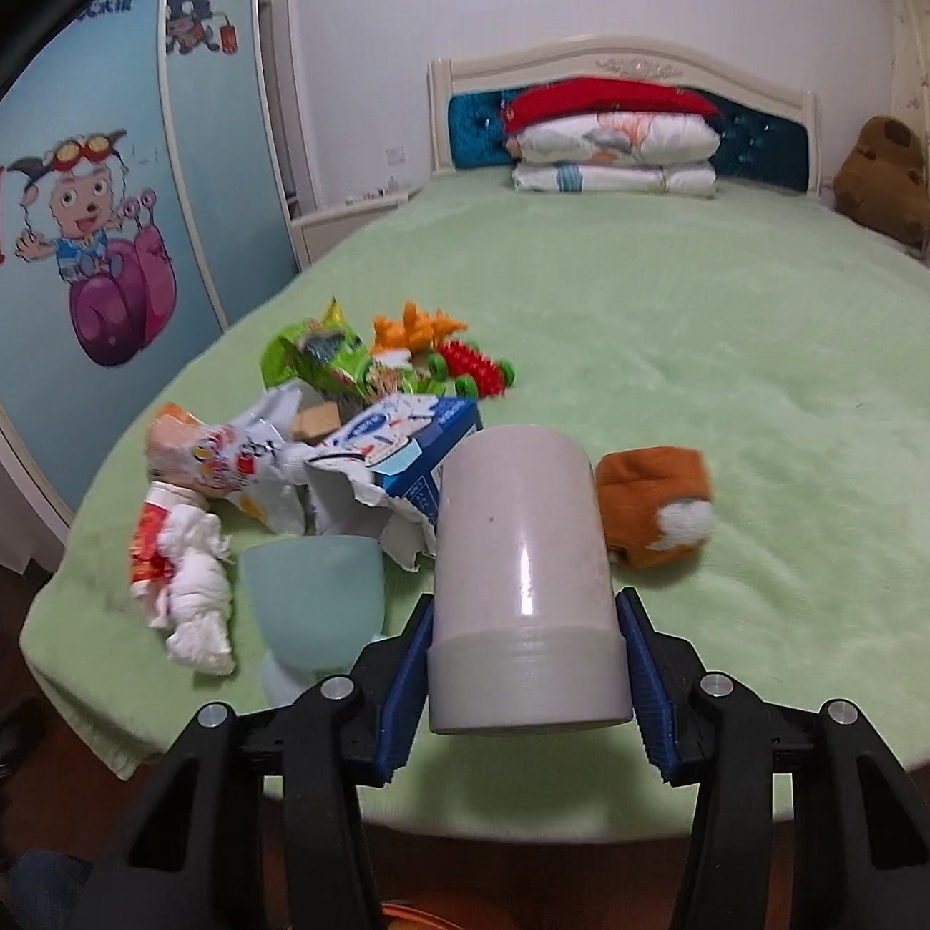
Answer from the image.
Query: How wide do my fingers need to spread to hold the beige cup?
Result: Around 4.2 cm
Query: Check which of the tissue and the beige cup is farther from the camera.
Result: The tissue
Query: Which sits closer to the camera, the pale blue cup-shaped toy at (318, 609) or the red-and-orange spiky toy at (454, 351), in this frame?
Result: The pale blue cup-shaped toy
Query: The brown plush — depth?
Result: Around 16.9 cm
